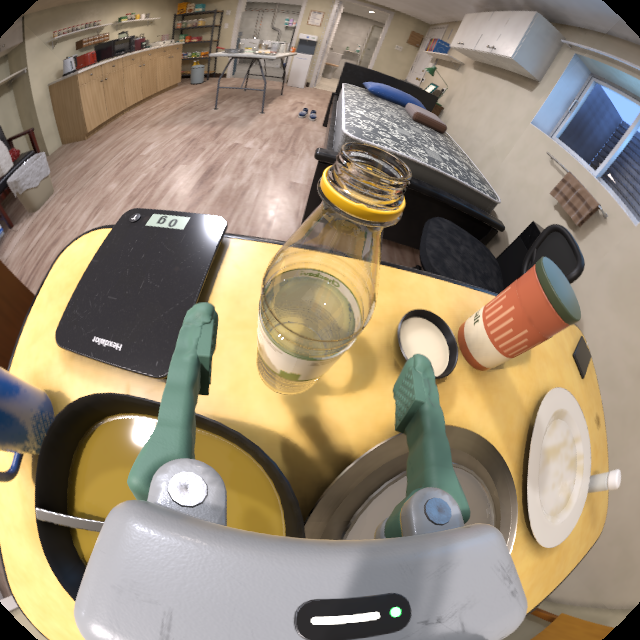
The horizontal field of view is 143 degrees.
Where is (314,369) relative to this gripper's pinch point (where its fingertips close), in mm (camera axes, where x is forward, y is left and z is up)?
(26, 0, -14)

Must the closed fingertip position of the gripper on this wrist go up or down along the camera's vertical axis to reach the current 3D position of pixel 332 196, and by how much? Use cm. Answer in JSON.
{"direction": "up", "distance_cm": 5.7}

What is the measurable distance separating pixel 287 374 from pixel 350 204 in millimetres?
127

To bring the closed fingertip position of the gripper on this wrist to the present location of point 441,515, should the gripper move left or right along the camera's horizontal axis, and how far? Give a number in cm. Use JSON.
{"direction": "right", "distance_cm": 3.7}

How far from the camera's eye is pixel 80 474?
118mm

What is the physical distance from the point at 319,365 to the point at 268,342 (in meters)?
0.03

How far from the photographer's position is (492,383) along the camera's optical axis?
0.31 metres

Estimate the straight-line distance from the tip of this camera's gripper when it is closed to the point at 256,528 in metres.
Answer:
0.15

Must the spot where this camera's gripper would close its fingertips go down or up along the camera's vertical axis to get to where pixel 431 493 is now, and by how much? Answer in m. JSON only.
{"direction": "down", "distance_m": 0.033}

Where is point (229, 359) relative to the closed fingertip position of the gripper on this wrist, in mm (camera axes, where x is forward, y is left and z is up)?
(106, 85, -22)

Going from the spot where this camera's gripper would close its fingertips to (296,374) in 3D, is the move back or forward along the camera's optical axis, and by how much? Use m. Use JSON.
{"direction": "forward", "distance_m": 0.034}

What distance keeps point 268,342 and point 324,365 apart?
0.123ft

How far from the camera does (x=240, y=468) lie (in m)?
0.17

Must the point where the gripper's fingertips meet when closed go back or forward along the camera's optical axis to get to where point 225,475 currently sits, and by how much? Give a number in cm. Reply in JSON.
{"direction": "forward", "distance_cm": 2.5}

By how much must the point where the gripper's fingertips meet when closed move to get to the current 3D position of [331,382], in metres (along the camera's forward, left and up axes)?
(0.121, -0.016, -0.046)

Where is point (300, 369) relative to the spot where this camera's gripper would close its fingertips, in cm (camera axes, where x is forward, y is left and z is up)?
(2.4, 0.8, -1.4)

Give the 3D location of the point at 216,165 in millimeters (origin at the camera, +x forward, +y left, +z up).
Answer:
(1572, 772, 1153)

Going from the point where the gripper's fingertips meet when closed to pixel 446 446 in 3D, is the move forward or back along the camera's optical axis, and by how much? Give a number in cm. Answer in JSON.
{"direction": "back", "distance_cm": 5.5}

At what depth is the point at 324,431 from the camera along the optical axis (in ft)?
0.76

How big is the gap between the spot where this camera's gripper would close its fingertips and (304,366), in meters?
0.02
